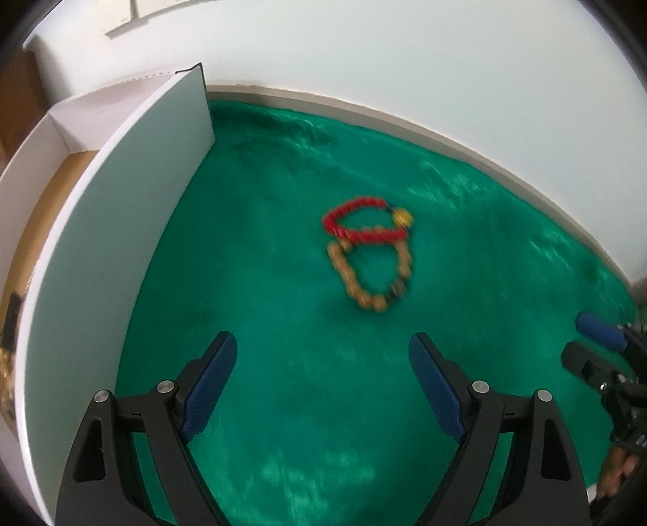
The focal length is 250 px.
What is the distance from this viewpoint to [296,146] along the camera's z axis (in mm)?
237

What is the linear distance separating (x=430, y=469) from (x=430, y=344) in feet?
0.472

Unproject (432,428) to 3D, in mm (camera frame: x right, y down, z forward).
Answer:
(88, 126, 155)

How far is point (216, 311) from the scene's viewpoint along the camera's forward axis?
0.170m

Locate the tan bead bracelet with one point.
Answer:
(370, 275)

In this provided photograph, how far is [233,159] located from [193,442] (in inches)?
10.02

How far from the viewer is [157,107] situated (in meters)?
0.123

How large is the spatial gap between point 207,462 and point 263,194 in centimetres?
22.6

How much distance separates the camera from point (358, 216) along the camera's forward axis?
0.217 metres

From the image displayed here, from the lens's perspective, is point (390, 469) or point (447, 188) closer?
point (390, 469)

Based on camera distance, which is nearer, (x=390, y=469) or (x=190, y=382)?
(x=190, y=382)

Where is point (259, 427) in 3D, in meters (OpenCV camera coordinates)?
(-0.043, 0.108, 0.143)

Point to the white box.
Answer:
[105, 227]

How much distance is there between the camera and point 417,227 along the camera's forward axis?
0.221 meters

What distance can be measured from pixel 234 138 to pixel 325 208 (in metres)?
0.134

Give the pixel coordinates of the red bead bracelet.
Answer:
(364, 221)

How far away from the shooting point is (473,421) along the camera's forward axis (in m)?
0.055

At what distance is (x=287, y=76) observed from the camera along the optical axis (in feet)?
0.652

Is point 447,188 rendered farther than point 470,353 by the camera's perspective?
Yes

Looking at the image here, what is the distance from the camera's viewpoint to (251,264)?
7.38 inches
